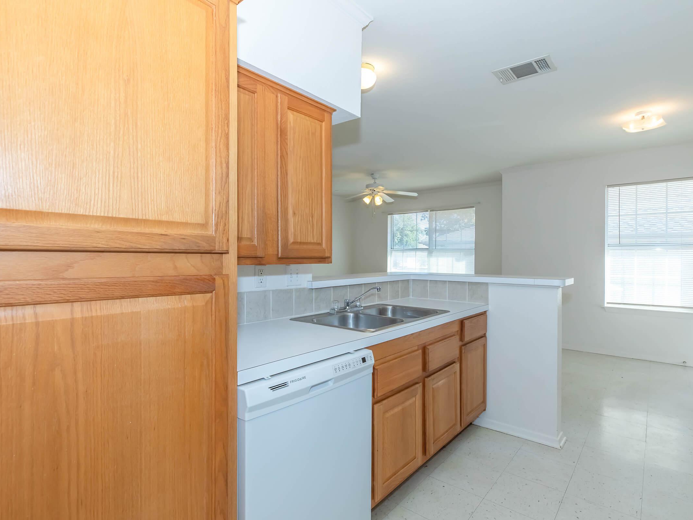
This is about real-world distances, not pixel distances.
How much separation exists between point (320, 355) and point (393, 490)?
1018 mm

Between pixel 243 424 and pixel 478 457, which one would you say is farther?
pixel 478 457

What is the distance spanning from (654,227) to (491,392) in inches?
134

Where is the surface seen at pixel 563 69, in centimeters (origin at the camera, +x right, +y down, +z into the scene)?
(151, -133, 265)

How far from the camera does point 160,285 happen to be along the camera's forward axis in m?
0.95

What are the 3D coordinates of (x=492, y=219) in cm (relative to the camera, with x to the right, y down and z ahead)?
(252, -71, 659)

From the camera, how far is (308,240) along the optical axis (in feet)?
6.16

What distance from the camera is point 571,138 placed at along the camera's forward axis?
4.17 meters

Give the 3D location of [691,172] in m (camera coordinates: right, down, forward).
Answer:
(3.91, -0.99, 4.27)

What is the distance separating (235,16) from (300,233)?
92cm

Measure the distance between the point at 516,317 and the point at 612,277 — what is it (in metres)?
3.00

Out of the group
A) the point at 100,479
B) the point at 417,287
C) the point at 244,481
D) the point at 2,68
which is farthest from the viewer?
the point at 417,287

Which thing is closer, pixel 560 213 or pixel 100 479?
pixel 100 479

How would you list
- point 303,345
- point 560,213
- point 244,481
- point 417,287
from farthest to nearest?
point 560,213, point 417,287, point 303,345, point 244,481

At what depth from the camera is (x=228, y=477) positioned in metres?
1.09

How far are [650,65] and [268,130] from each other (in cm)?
271

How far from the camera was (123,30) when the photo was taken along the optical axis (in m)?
0.88

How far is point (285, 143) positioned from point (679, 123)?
4084 mm

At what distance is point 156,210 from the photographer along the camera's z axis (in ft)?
3.08

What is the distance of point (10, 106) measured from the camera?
2.40 ft

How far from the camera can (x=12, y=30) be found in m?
0.73

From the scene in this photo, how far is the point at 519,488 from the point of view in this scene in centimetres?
214

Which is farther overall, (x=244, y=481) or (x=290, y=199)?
(x=290, y=199)
